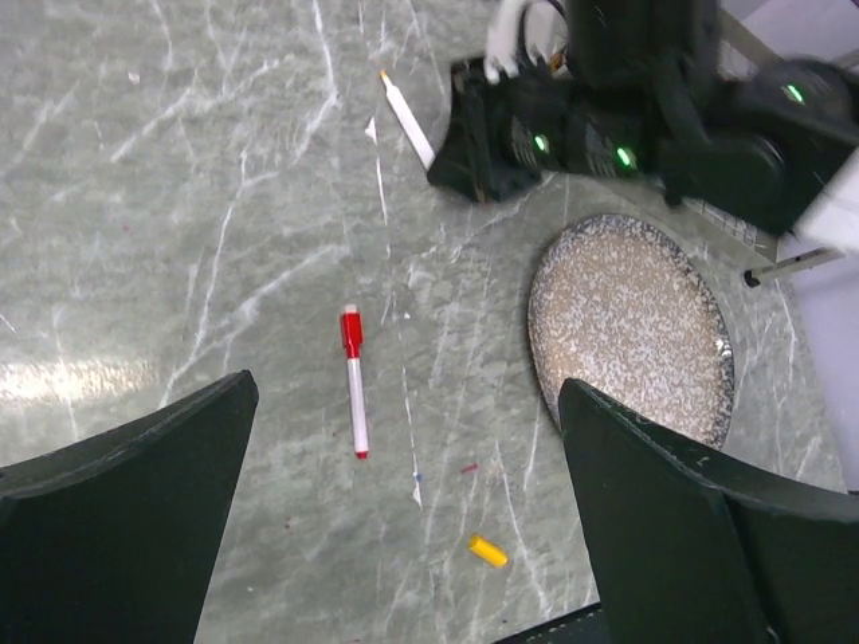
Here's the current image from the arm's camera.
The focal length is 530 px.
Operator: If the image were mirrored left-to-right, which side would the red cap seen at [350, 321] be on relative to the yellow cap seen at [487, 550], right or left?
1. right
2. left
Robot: 1.
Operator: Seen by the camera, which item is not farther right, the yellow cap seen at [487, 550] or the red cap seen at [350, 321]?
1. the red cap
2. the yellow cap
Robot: 1.
